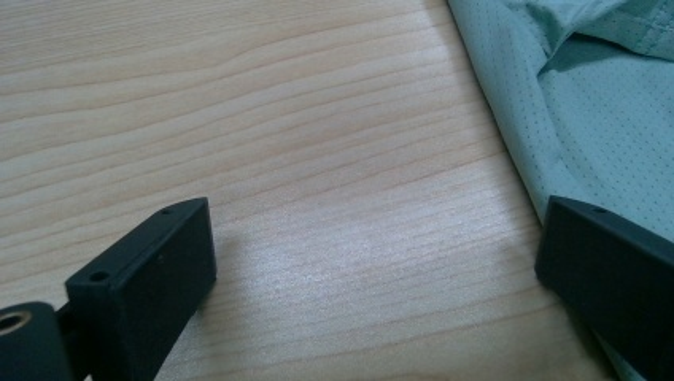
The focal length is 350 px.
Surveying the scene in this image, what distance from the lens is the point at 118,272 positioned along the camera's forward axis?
0.183ft

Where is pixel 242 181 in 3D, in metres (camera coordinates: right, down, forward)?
(-0.031, -0.003, 0.113)

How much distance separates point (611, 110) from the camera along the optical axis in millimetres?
121

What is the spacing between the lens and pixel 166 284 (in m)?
0.065

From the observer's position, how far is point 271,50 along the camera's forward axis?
0.138 metres

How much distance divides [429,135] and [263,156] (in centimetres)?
5.8

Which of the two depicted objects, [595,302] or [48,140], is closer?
[595,302]

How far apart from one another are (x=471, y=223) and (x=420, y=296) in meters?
0.028

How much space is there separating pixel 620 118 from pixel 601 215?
7.0 centimetres

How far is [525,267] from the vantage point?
10.0cm

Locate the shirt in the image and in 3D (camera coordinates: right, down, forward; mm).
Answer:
(604,119), at (93, -25, 119)

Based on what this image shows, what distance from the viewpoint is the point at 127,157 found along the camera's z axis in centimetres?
11.7

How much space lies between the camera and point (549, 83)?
0.127 metres

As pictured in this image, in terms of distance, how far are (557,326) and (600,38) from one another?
11.1cm

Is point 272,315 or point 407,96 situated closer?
point 272,315

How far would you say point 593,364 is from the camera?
89 millimetres

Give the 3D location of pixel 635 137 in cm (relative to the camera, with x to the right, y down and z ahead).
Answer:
(10.1, -1.8, 11.6)

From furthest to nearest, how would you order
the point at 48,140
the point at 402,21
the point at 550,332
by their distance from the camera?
the point at 402,21 → the point at 48,140 → the point at 550,332
